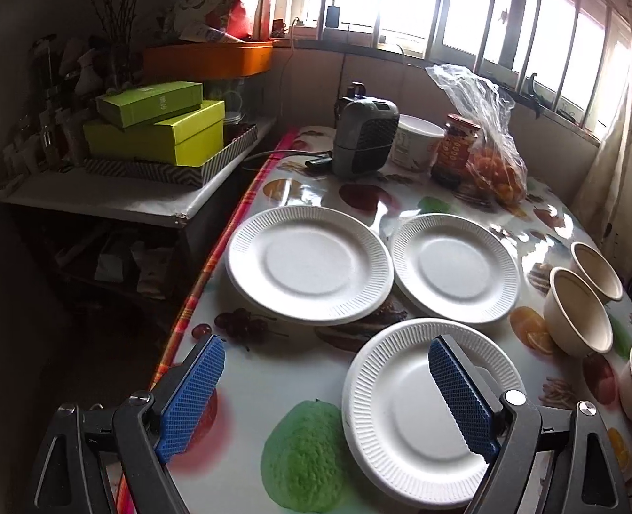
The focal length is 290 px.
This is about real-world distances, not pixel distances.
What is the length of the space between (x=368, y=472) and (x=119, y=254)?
67.1cm

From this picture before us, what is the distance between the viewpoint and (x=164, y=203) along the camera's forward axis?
0.39m

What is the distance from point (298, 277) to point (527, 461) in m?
0.26

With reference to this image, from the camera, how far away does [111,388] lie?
0.69 m

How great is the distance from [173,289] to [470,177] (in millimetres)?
671

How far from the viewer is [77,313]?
71.3 centimetres

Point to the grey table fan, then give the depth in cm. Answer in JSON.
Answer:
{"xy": [364, 139], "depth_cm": 40.8}

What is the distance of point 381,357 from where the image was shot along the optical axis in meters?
0.23

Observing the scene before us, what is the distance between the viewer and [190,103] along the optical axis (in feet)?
1.29

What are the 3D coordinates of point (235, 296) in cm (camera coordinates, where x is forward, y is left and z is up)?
(27.3, 7.8, -3.8)

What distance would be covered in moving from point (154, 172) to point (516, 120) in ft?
2.87

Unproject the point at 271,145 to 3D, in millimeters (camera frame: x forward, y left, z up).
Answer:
(717, 118, 294)

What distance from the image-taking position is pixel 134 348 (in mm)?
802

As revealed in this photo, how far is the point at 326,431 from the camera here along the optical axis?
0.620 feet

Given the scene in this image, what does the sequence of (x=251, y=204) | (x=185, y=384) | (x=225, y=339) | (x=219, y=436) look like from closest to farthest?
1. (x=185, y=384)
2. (x=219, y=436)
3. (x=225, y=339)
4. (x=251, y=204)

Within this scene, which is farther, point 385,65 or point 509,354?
point 385,65

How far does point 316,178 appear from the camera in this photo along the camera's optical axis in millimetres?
457

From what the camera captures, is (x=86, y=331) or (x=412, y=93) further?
(x=86, y=331)
